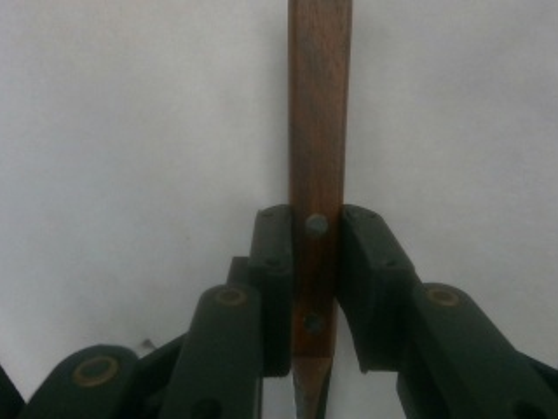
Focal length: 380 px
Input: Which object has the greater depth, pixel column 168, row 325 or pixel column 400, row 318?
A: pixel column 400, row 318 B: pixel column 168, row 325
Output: B
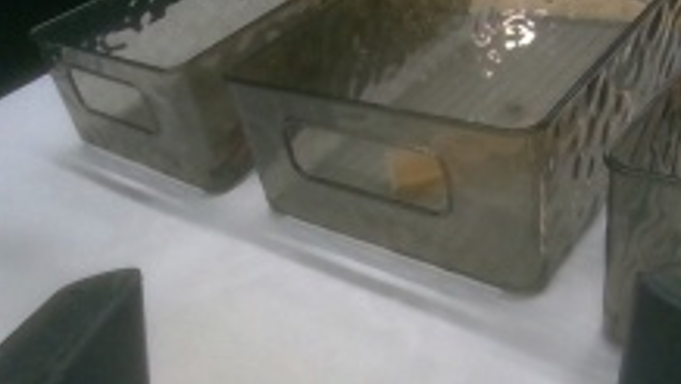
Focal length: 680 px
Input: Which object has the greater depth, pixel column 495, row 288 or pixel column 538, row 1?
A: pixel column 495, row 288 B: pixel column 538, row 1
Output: B
